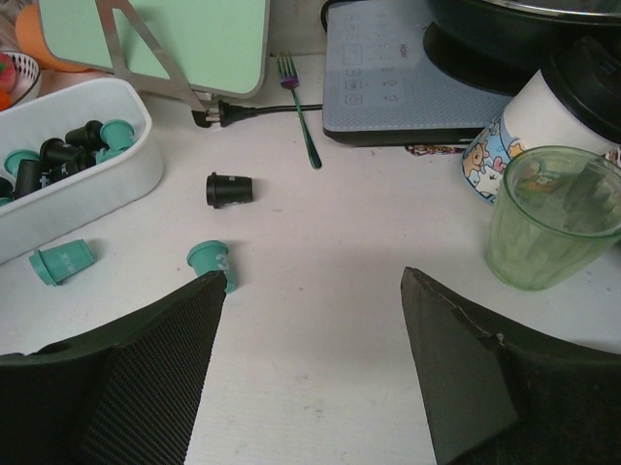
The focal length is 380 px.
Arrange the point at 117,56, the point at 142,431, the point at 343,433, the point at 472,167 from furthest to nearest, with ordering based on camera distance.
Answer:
1. the point at 117,56
2. the point at 472,167
3. the point at 343,433
4. the point at 142,431

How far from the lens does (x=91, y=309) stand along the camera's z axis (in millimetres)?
330

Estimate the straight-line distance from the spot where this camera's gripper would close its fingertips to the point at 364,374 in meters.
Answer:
0.16

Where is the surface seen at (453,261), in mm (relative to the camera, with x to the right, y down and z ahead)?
(121, 23, 328)

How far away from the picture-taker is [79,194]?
0.35 metres

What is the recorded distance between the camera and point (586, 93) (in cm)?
24.8

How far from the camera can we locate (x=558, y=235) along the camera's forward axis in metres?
0.23

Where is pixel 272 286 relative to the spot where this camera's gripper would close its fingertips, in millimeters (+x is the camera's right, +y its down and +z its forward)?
(-30, 26, 180)

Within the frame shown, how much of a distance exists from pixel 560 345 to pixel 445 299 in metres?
0.04

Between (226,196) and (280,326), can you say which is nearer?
(280,326)

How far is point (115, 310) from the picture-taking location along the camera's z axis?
0.33 meters

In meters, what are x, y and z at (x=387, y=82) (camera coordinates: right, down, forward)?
(0.080, -0.164, 0.408)

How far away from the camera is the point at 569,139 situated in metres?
0.27

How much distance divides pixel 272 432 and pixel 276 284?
0.381 ft

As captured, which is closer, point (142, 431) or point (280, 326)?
point (142, 431)

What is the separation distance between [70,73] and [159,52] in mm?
246

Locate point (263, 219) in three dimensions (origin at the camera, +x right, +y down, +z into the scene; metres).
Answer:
(-0.049, -0.015, 0.373)

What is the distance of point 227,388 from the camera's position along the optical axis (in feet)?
0.92

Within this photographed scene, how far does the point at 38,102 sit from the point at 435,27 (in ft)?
1.50

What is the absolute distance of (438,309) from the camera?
4.19 inches

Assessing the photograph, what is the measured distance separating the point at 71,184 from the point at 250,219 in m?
0.16

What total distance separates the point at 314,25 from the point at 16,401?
603mm

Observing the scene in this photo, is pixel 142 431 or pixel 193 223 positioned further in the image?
pixel 193 223

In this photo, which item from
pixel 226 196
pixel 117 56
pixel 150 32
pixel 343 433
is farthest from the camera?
pixel 117 56

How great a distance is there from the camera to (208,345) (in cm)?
13.3

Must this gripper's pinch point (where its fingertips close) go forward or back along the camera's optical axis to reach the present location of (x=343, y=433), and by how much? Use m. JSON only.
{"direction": "forward", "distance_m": 0.108}

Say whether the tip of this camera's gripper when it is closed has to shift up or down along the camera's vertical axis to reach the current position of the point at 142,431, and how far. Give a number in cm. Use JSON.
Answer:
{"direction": "down", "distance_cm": 2.6}
